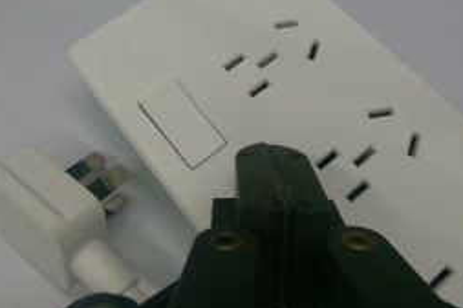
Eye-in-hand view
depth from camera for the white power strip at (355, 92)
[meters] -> around 0.125 m
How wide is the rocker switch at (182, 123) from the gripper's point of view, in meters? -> around 0.014 m
